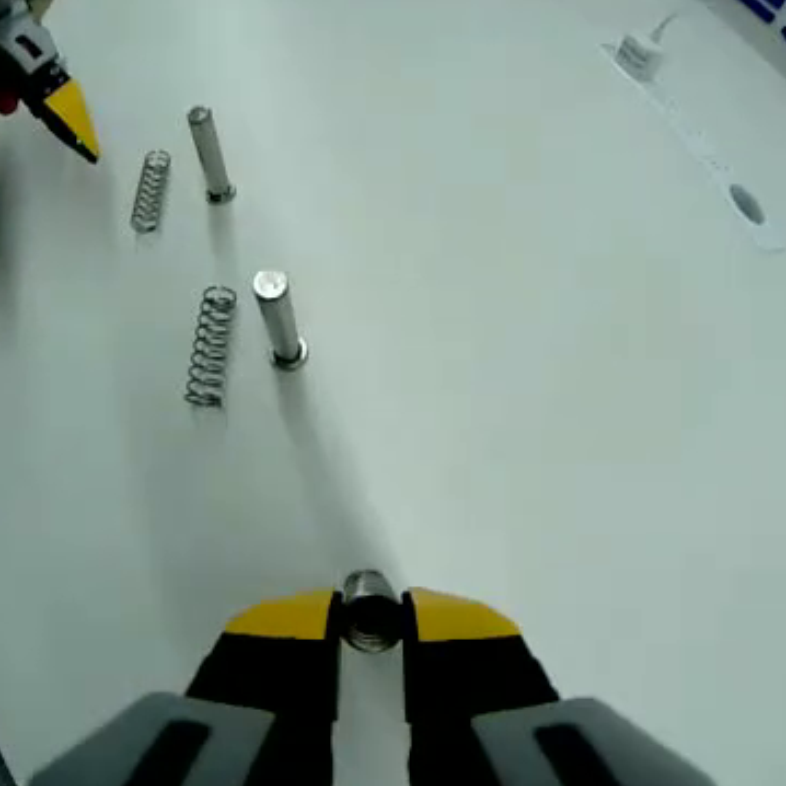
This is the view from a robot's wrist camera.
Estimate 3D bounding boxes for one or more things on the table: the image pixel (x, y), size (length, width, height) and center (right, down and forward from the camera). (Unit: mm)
- metal pin: [270, 287], [14, 11, 57], [-40, -24, 166] mm

